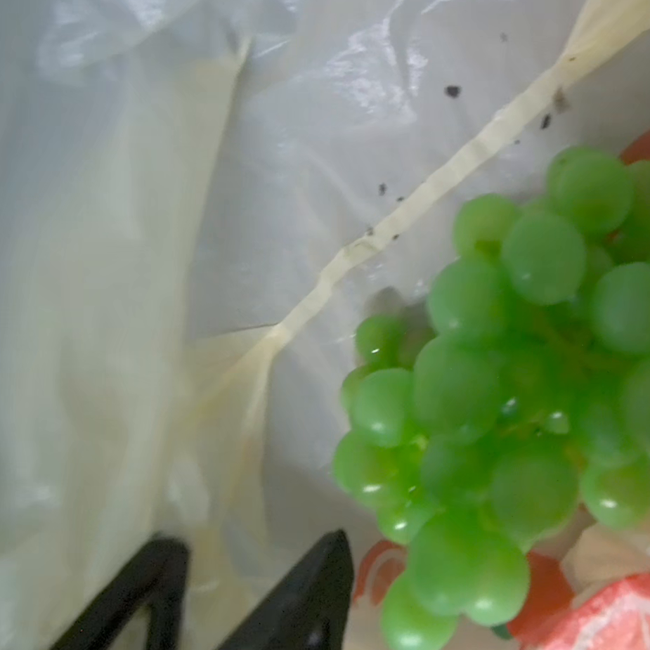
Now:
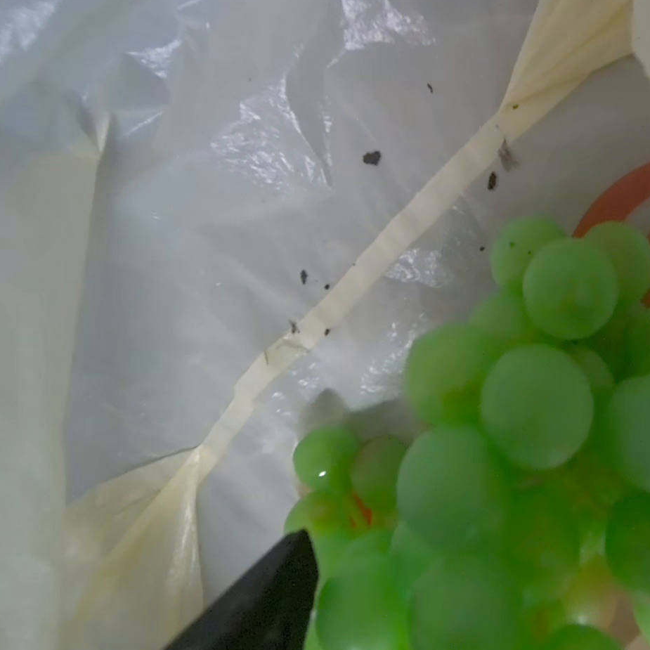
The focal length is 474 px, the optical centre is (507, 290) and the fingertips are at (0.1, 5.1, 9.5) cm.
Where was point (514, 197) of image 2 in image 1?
[563, 136]
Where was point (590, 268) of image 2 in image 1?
[611, 176]
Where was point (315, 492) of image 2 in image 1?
[367, 365]
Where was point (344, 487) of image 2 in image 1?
[391, 361]
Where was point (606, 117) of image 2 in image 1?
[644, 73]
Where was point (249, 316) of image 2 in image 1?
[337, 216]
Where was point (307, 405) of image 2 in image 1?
[372, 296]
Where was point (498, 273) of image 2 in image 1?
[541, 190]
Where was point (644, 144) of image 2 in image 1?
out of view
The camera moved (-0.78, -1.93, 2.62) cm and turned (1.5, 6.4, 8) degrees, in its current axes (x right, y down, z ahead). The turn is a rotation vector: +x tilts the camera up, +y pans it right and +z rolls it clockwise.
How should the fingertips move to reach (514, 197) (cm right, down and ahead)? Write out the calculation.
In image 1: (563, 136)
Lens distortion: small, but non-square pixels can throw off triangulation
Depth by eye ≈ 12.9 cm
Right of the camera ≈ 0.2 cm
Down from the camera ≈ -2.3 cm
From the fingertips = (right, down, depth) − fingertips = (0.2, -2.3, 12.9) − (0.1, 5.1, 9.5) = (0.1, -7.4, 3.4) cm
Between the fingers? no
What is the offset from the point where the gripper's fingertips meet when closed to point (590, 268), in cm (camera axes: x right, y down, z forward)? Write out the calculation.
In image 1: (611, 176)
Lens distortion: small, but non-square pixels can throw off triangulation
Depth by eye ≈ 9.6 cm
Right of the camera = (x − centre x) × depth ÷ focal length = (590 − 507) × 9.6 ÷ 474 = 1.7 cm
Down from the camera = (y − centre y) × depth ÷ focal length = (268 − 290) × 9.6 ÷ 474 = -0.4 cm
From the fingertips = (right, down, depth) − fingertips = (1.7, -0.4, 9.6) − (0.1, 5.1, 9.5) = (1.6, -5.5, 0.1) cm
Between the fingers? no
